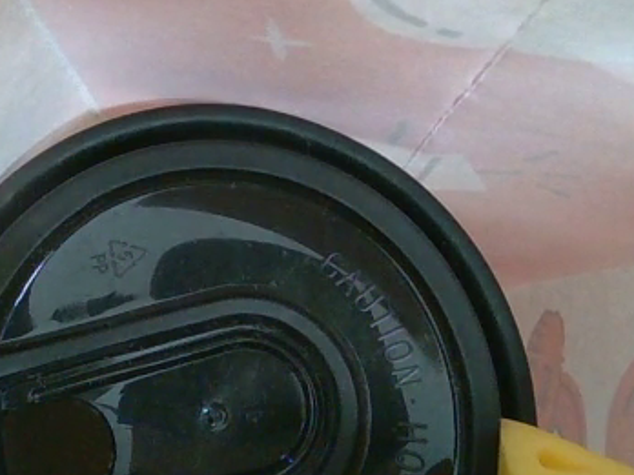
Compute the depth of the spot at pixel (79, 421) in camera coordinates. A rough figure will do. Tell me briefly.
Answer: Estimated at 85 millimetres.
What's the z-distance of the spot at pixel (352, 332) from the camera? A rough figure will do. Tell me briefly.
Answer: About 93 millimetres from the camera.
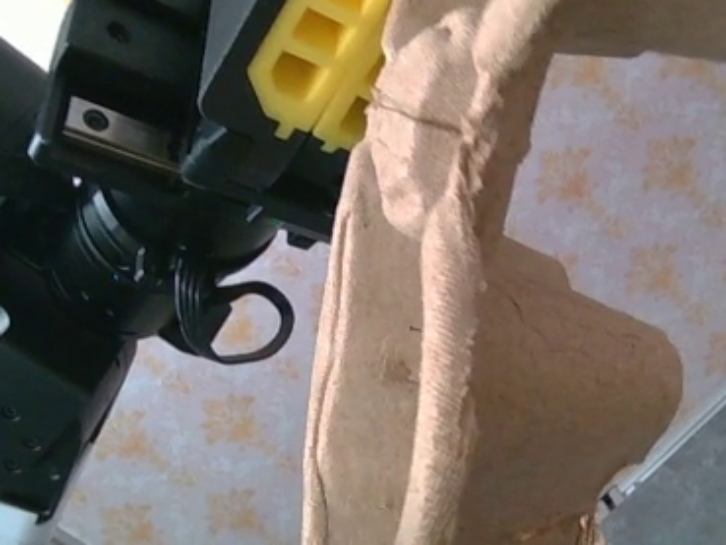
Compute the depth of the spot at pixel (606, 180) in camera coordinates. A rough figure will do. Tell me briefly.
Answer: Estimated at 647 millimetres.
What's the z-distance of the spot at pixel (555, 158) from the camera? A rough figure will do. Tell me briefly.
Answer: About 639 millimetres from the camera.
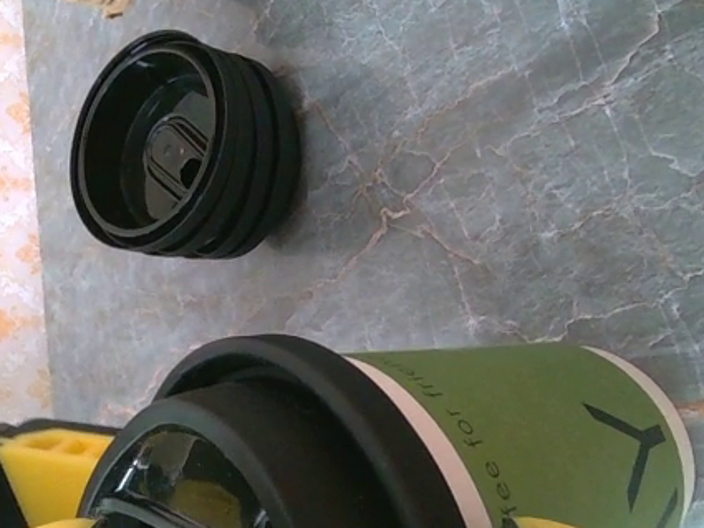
Compute the depth of the spot at pixel (197, 290) in camera coordinates. A rough figure will do. Tell me briefly.
Answer: Estimated at 353 millimetres.
What's the z-distance of the spot at pixel (613, 399) from the camera? A rough figure will do. Tell me briefly.
Answer: About 150 millimetres from the camera.
